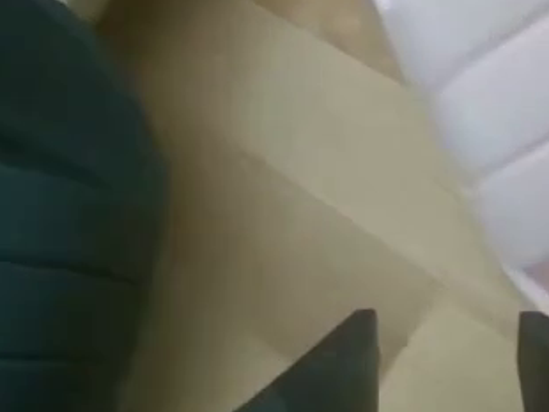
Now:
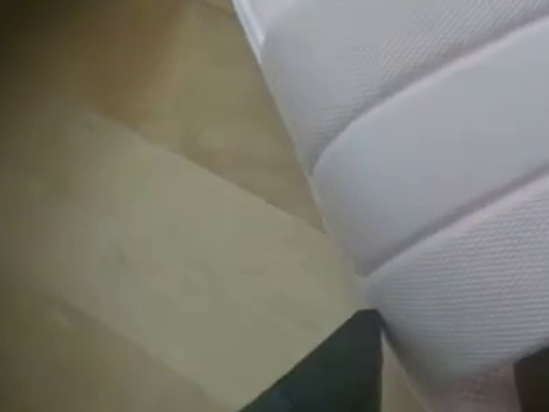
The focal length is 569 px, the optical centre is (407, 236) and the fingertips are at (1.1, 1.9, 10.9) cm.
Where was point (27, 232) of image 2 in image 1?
[218, 98]
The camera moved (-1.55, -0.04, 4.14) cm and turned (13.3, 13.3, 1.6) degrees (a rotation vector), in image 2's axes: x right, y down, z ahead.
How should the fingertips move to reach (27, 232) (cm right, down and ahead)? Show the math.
In image 1: (218, 98)
Lens distortion: small, but the parallax is too slight for a reliable depth
Depth ≈ 15.6 cm
Right of the camera ≈ -10.6 cm
Down from the camera ≈ -0.1 cm
Offset = (right, down, depth) - fingertips = (-10.6, -0.1, 15.6) - (1.1, 1.9, 10.9) = (-11.7, -2.0, 4.7) cm
Between the fingers? no
